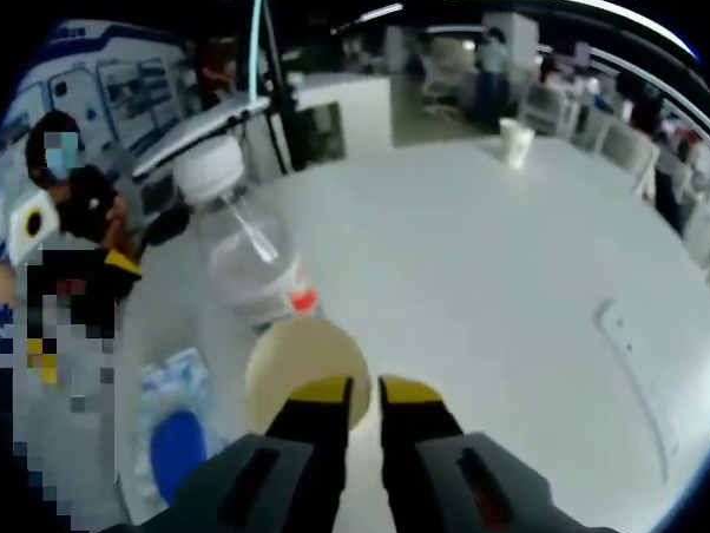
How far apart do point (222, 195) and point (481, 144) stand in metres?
0.57

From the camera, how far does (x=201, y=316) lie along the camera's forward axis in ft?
0.80

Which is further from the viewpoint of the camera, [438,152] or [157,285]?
[438,152]

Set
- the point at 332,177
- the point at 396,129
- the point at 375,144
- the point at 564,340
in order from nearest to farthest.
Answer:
1. the point at 564,340
2. the point at 332,177
3. the point at 375,144
4. the point at 396,129

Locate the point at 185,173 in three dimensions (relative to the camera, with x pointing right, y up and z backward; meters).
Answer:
(-0.069, 0.038, -0.080)

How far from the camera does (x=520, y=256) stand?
0.25m

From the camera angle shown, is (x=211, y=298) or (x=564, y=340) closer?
(x=564, y=340)

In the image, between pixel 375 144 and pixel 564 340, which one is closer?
pixel 564 340

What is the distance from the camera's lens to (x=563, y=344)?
171 millimetres

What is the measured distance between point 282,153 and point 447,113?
2.53m

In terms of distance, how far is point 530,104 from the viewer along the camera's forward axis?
1.61 m

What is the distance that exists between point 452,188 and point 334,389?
0.35 metres

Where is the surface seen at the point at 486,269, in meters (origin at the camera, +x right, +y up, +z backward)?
(0.141, -0.003, -0.244)

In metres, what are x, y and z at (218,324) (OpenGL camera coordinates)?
(-0.144, -0.061, -0.233)

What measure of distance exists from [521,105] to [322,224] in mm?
2682

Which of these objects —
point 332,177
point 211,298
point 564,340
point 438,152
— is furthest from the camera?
point 438,152

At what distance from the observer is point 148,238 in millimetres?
359

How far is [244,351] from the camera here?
211 mm

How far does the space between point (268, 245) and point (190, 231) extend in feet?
1.14

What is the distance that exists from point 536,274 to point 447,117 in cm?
333.7

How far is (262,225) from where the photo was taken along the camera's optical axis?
0.11m

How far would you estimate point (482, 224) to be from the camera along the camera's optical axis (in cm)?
29.2

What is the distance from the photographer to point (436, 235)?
28.6 centimetres
